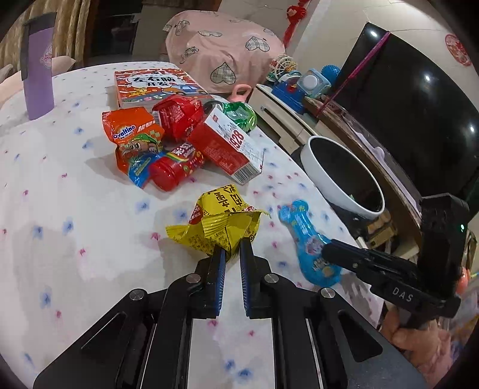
**How far should the jaws open to grab the red bottle? (in millimetres) No need to be exact. Format: JSON**
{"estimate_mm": 31}

**So how far away from us is the orange snack bag in this picture? (in millimetres) No need to be exact. Format: JSON**
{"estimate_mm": 149}

**Please determine how far apart the red-and-white carton at pixel (227, 147) and the orange snack bag at pixel (132, 135) are. (in millimetres) No need to be exact. Format: JSON**
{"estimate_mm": 96}

**What's the camera depth reading for the red bottle? (in millimetres) No need to be exact. Format: JSON**
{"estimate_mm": 168}

